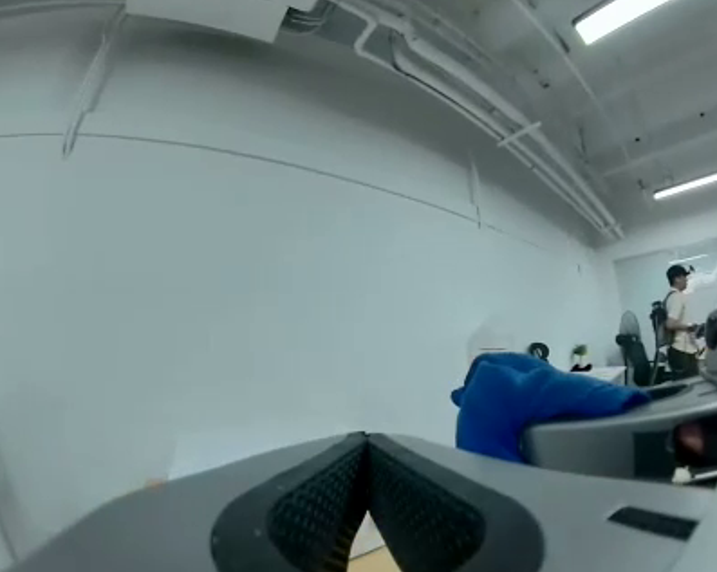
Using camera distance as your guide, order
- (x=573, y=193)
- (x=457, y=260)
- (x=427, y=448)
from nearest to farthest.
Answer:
(x=427, y=448)
(x=457, y=260)
(x=573, y=193)

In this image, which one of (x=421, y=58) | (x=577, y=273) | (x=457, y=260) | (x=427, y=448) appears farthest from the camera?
(x=577, y=273)

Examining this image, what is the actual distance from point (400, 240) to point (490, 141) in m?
2.013

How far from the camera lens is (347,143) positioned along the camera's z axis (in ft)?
5.312

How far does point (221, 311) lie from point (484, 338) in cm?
158.4

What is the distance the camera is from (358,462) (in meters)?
0.095

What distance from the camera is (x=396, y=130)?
6.173 ft

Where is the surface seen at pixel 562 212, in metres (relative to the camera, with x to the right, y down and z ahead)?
(2.967, -1.111, 3.369)

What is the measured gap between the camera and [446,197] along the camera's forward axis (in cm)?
198.3

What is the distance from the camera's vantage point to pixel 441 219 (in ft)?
6.188

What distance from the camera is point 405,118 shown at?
1973 mm

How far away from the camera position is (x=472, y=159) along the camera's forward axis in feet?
7.636

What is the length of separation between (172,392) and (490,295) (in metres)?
2.089

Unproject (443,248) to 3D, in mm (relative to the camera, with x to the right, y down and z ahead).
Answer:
(583, -264, 1822)

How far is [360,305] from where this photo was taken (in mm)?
1395

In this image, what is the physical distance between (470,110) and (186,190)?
1.875 meters

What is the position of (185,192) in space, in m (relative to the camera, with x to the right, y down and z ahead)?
(-0.779, -0.428, 1.086)

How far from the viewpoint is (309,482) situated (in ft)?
0.232

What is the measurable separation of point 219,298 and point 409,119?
6.352 feet

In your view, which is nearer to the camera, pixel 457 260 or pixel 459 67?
pixel 459 67

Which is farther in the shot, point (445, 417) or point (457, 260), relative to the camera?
point (457, 260)

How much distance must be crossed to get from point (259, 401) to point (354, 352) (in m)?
0.505

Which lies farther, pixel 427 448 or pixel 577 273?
pixel 577 273
